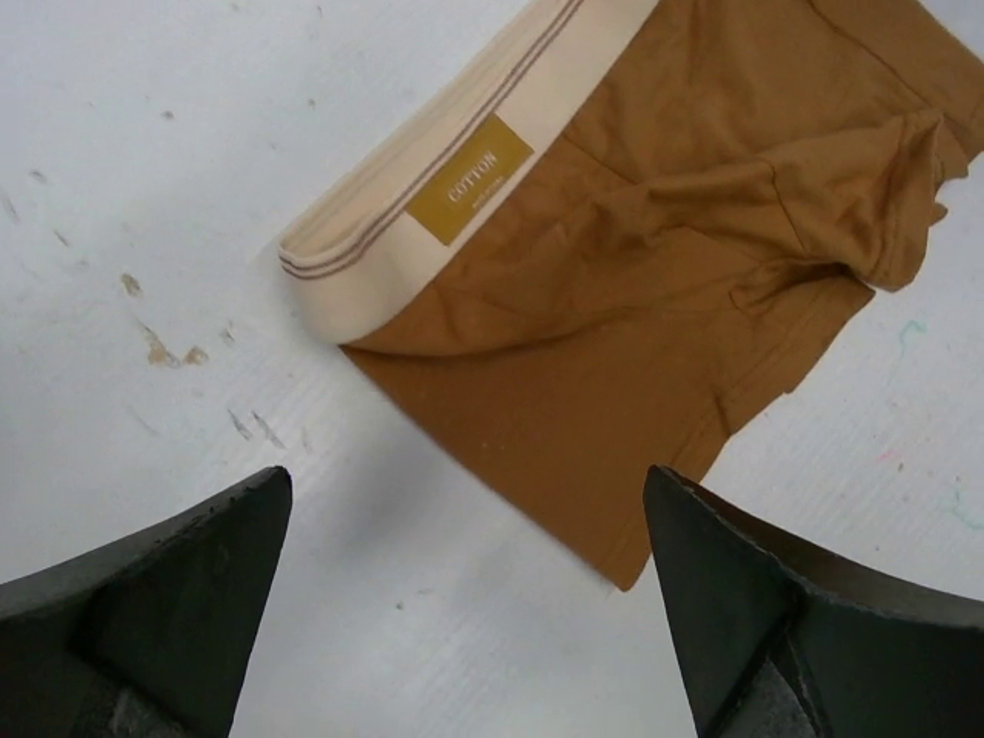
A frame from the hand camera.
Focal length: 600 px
Q: What is the projected distance from the fingertips to the small mustard label reading COTTON along the approach direction? Report lengths in millimetres. Reply in plain English.
A: 160 millimeters along the approach axis.
Q: how far till the fingertips are even with the cream waistband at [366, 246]
Report lengths in millimetres. Reply in plain English.
A: 125 millimeters along the approach axis.
Q: Is the underwear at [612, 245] to the gripper's left or to its right? Reply in plain English.
A: The underwear? right.
Q: Which way is the cream waistband from the fingertips, left or right, and how far? Report lengths in millimetres. Reply in plain English.
A: Close to 47 millimeters left.
Q: How much left-right adjustment before the fingers are lined up with the small mustard label reading COTTON? Report lengths in millimetres. Reply in plain English.
A: From here, 4 millimeters right.
Q: remaining TCP advance to the underwear? Report lengths in millimetres. Reply in plain English.
A: Approximately 130 millimeters.
